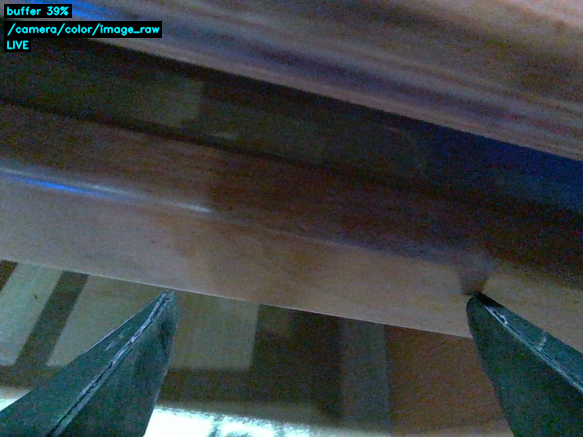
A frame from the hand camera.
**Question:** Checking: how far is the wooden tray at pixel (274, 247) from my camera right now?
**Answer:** About 87 millimetres

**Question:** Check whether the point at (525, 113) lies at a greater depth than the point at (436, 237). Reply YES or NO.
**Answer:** NO

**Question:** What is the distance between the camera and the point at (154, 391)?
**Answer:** About 88 millimetres

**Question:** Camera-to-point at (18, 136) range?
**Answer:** About 81 millimetres

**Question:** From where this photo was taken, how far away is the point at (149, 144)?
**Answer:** About 87 millimetres

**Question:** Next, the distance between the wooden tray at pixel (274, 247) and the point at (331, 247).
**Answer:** About 14 millimetres

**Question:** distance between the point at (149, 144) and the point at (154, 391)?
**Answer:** About 60 millimetres

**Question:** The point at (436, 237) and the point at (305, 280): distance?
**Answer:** About 35 millimetres

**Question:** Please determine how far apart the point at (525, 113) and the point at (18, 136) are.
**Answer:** About 104 millimetres

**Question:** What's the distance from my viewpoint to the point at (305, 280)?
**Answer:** About 97 millimetres

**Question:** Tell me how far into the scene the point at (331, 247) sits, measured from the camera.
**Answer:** About 85 millimetres

